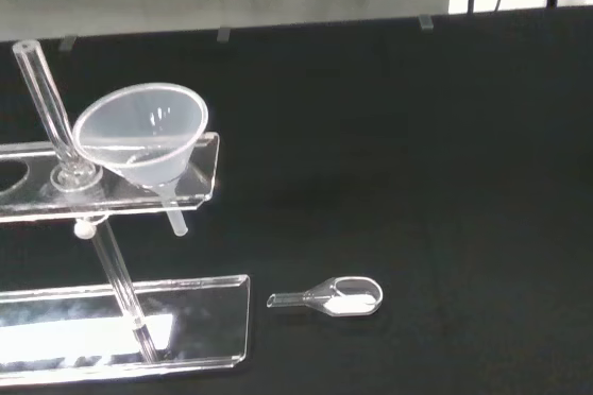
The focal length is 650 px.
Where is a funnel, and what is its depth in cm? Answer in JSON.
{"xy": [140, 132], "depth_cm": 47.5}
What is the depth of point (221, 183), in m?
0.731
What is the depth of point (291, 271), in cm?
63.2
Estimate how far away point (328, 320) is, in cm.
58.9
